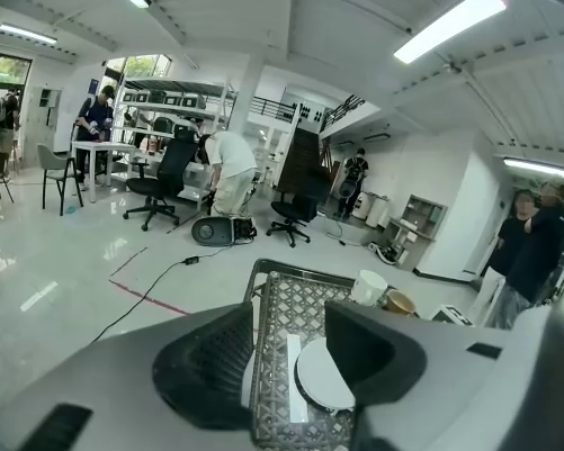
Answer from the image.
For point (233, 216) and the larger plate at (322, 376), which is farther from the camera? Reply in plain English.
=> Point (233, 216), I'd say.
Is point (172, 313) nearer the camera than point (304, 319) is? Reply YES or NO.
=> NO
Taking 7 m as the threshold, is point (402, 132) beyond it from the camera? Reply YES or NO.
=> NO
Is point (405, 169) nearer to the camera than point (200, 172), or the other way round? Reply in plain English.
=> It looks like point (200, 172) is nearer.
In this photo, does point (415, 162) lie less than 7.1 m from the point the shot was taken from? Reply YES or NO.
=> YES
what is distance between point (200, 172) and the larger plate at (322, 376)
I need it in m. Reply in plain English.
=> That's roughly 2.63 m.
